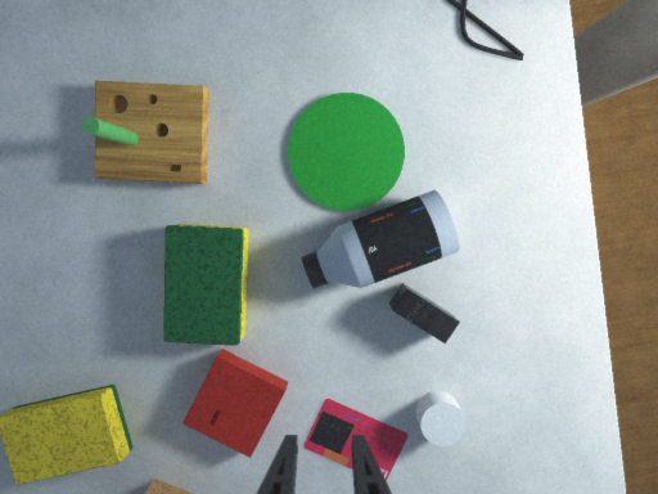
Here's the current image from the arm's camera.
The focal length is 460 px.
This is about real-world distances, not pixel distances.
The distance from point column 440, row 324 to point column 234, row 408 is 20cm.
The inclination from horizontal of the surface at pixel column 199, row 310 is 0 degrees.
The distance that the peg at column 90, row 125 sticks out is 7cm.
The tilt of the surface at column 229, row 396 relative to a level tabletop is 0 degrees.
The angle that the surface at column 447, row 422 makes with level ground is 0 degrees.
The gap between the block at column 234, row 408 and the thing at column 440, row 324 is 12cm.
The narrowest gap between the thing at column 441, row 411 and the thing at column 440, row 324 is 5cm.
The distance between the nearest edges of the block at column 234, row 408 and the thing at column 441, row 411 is 12cm.
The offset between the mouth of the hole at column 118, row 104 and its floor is 1cm.
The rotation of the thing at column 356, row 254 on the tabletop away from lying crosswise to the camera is 21 degrees.
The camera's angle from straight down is 5 degrees.
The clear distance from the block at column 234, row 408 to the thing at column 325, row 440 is 4cm.
